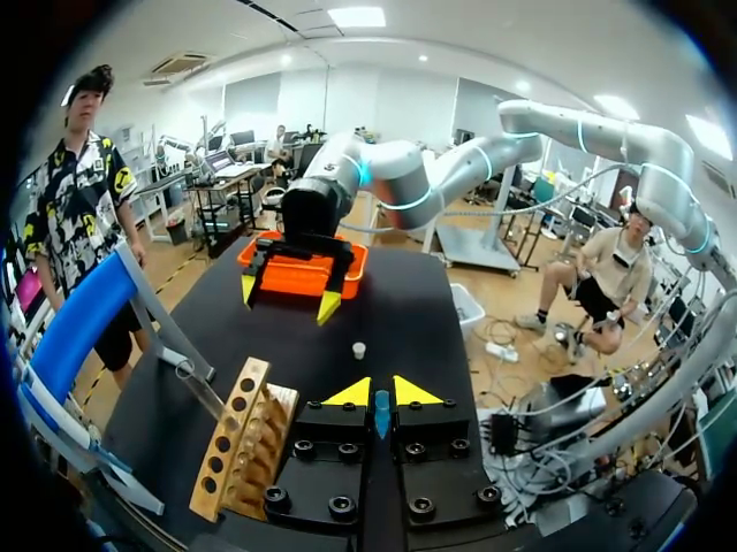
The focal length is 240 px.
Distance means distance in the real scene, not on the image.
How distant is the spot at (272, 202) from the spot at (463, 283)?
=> 68.6 inches
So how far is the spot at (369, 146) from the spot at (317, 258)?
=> 13.0 inches
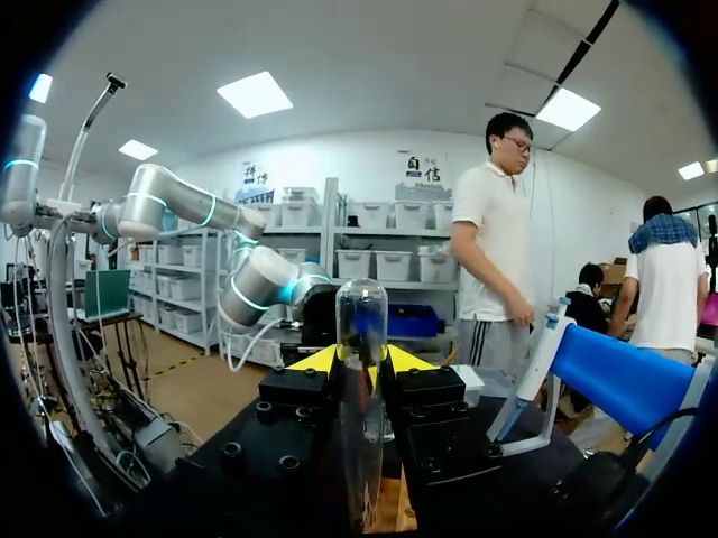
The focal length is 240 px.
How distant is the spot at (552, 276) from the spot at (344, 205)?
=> 97.4 inches
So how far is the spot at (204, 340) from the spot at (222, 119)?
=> 98.2 inches
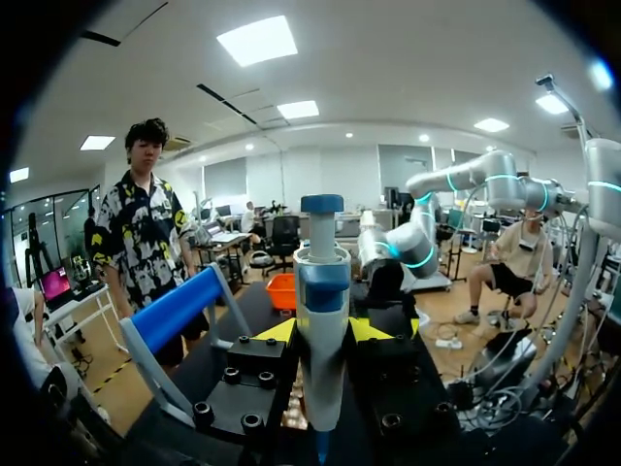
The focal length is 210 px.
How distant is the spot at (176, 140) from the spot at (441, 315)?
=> 192.2 inches
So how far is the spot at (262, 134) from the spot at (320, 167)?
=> 79.2 inches
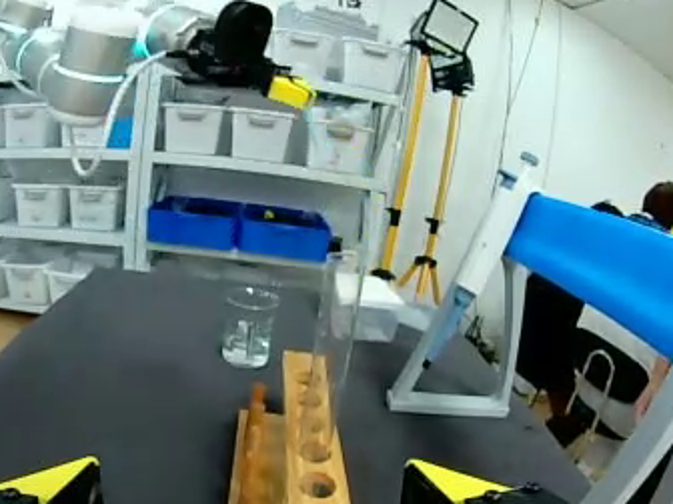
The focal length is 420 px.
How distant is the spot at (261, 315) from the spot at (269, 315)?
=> 0.4 inches
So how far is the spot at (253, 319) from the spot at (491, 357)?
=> 97.5 inches
